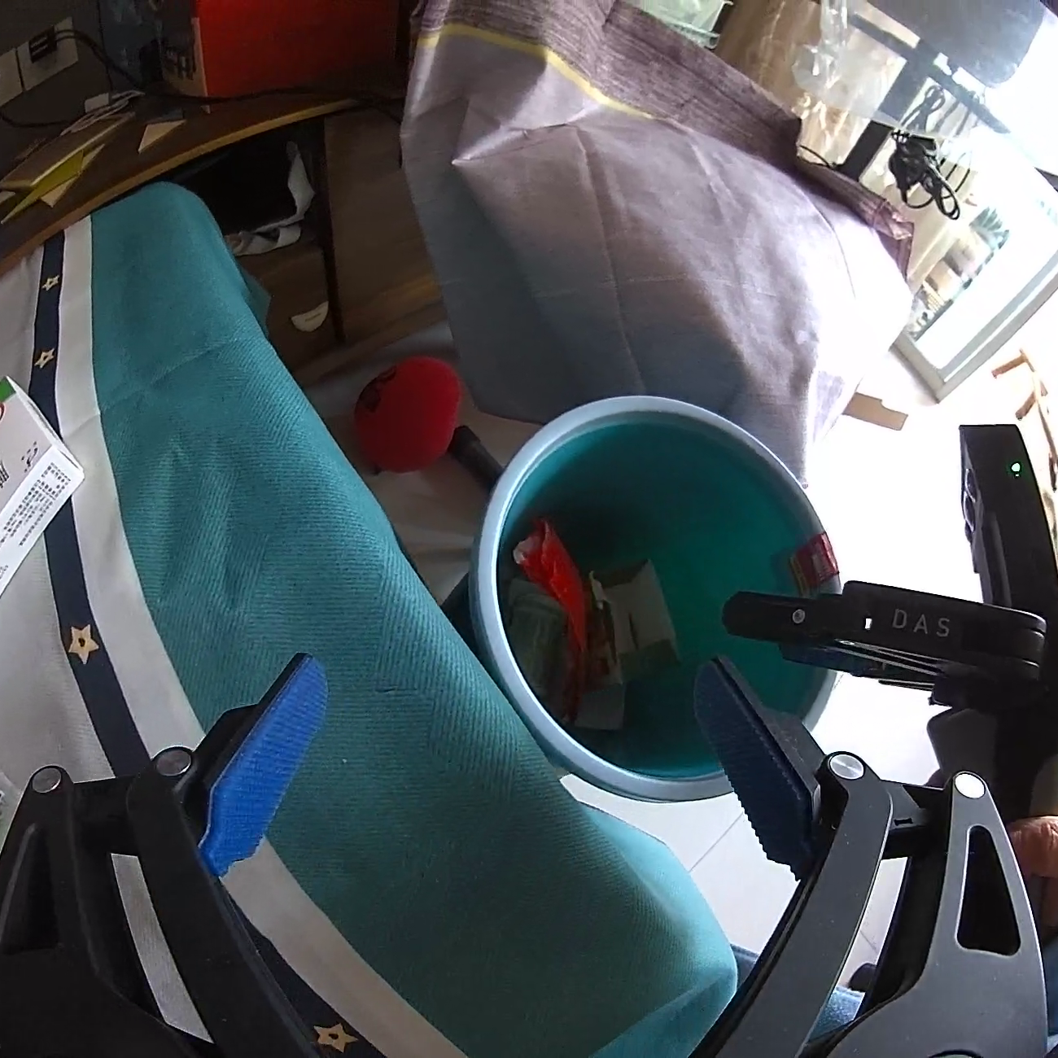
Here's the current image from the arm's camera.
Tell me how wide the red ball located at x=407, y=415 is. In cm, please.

The real width of the red ball located at x=407, y=415 is roughly 14.2 cm.

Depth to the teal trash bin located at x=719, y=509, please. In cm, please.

Along the camera's viewing axis, the teal trash bin located at x=719, y=509 is 34.6 cm out.

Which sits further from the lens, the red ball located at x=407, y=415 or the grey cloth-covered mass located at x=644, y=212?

Between the grey cloth-covered mass located at x=644, y=212 and the red ball located at x=407, y=415, the greater distance from the camera belongs to the red ball.

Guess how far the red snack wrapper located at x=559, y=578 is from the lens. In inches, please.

The red snack wrapper located at x=559, y=578 sits 13.2 in from the camera.

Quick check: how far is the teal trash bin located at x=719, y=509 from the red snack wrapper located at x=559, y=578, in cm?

The Euclidean distance from the teal trash bin located at x=719, y=509 to the red snack wrapper located at x=559, y=578 measures 13.0 cm.

